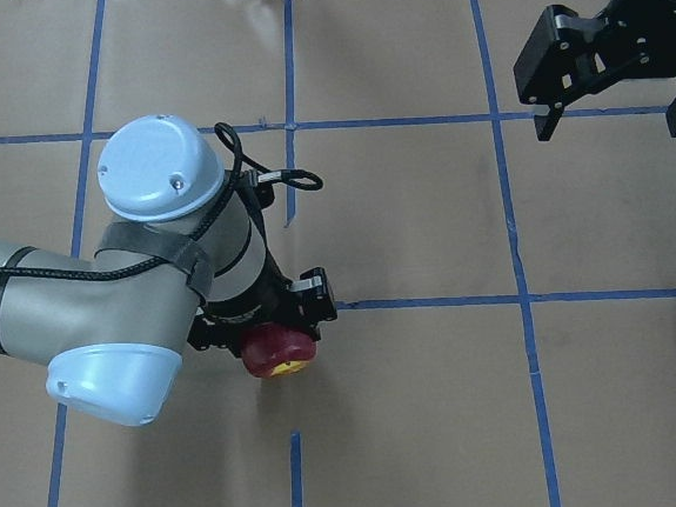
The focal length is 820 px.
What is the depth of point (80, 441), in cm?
83.5
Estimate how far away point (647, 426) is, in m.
0.809
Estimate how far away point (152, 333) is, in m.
0.516
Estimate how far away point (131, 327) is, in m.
0.512
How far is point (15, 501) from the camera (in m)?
0.814
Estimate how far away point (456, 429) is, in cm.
81.8
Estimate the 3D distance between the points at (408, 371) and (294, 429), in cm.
13.2
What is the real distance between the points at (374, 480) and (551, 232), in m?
0.343
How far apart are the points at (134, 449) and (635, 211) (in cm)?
60.1
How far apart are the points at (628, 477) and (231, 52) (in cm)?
67.3
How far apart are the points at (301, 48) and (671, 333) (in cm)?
54.6
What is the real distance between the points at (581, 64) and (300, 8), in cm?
60.8
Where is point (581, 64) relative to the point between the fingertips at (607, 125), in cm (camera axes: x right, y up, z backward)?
-4.0, 2.4, 6.0
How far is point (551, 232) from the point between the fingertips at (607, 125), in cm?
34.5
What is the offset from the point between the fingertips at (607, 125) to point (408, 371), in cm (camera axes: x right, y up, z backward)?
-9.3, -18.7, -27.5
